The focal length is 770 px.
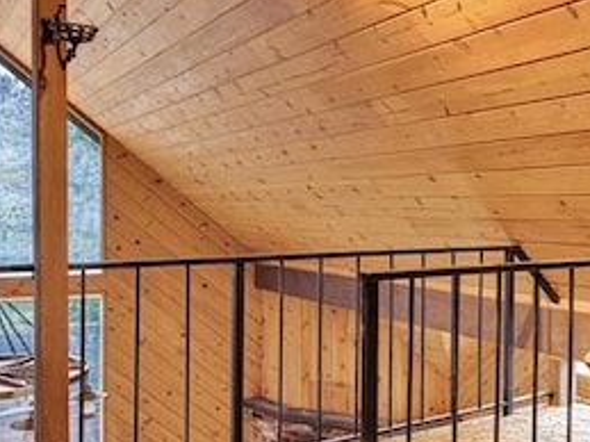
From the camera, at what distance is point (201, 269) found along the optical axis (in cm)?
689

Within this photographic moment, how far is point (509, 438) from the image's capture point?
3.47 meters

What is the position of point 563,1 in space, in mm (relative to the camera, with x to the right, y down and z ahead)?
(805, -656, 2223)

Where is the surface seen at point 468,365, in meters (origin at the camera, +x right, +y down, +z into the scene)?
(1.41, 1.17, 6.03)

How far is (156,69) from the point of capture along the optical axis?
4.66 m

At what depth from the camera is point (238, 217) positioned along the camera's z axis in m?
6.43

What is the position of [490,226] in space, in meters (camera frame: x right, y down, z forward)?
(1.01, 0.03, 3.85)

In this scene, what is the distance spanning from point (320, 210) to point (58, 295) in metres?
2.81

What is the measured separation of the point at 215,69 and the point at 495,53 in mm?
1877

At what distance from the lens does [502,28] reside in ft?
8.16

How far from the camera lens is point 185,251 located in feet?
22.5

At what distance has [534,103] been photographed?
2.73 m

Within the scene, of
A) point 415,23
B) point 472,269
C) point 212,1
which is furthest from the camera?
point 212,1

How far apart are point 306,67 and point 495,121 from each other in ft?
3.10

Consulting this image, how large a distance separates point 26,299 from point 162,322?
1.12 metres

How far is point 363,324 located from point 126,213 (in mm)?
4848

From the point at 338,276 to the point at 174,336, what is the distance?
1.78 meters

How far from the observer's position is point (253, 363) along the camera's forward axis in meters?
7.21

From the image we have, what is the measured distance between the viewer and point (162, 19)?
3966mm

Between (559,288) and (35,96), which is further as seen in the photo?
(559,288)

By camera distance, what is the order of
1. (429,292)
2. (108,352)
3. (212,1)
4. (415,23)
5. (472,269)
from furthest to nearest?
(108,352) → (429,292) → (212,1) → (415,23) → (472,269)

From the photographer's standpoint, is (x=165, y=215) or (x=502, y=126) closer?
(x=502, y=126)

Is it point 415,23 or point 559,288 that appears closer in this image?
point 415,23
